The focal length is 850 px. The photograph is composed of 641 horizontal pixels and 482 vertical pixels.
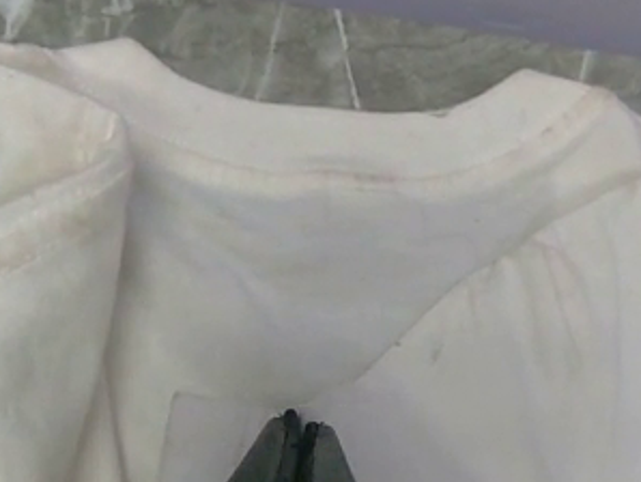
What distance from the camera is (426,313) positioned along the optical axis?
25.0 centimetres

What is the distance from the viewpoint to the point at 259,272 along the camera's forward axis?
0.777 ft

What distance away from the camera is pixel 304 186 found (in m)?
0.24

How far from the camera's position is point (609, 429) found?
256mm

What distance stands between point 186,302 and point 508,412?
0.331 ft

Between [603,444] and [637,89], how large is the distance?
0.13 m

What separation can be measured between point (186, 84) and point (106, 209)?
6.4 cm

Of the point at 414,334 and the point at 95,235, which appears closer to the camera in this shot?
the point at 95,235

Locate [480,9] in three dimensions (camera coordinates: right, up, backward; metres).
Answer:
(0.051, 0.073, -0.278)

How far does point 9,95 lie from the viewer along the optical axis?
20.0cm

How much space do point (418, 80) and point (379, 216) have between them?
50 mm

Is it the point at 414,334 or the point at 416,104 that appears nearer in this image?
the point at 414,334

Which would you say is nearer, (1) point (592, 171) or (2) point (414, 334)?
(2) point (414, 334)

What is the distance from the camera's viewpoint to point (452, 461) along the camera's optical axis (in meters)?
0.24

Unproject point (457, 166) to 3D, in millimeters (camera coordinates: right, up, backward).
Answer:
(42, 22, -263)

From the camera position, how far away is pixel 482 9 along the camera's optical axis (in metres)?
0.28

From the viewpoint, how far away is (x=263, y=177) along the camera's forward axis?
243 mm
